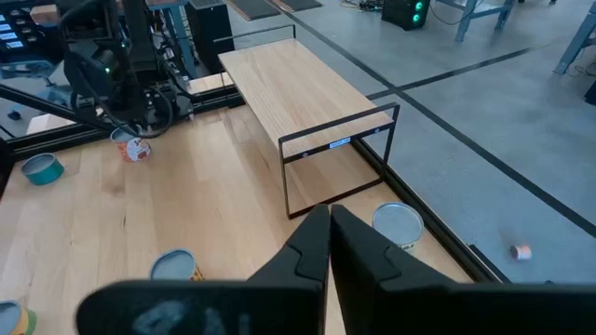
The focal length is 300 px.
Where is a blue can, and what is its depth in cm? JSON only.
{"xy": [42, 168], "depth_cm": 61.0}
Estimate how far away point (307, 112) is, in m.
0.519
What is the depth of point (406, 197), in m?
0.545
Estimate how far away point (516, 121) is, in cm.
210.5
